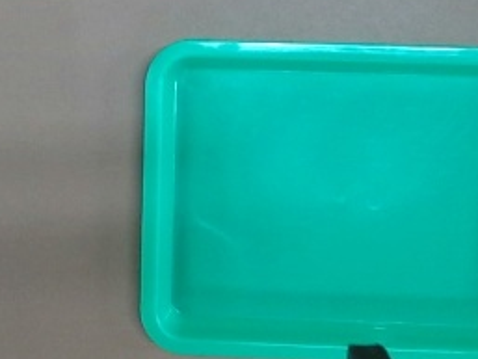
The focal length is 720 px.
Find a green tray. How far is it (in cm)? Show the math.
Pixel: (341, 196)
Opposite edges: (344, 358), (352, 46)
Size in pixels = √((352 - 344)² + (358 - 46)²) = 312 px
True size ≈ 25.9 cm
Depth = focal length × true size / size in pixels = 720 × 25.9 / 312 = 59.8 cm
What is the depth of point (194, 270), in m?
0.623
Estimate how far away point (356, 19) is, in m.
0.599
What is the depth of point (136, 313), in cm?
62.6
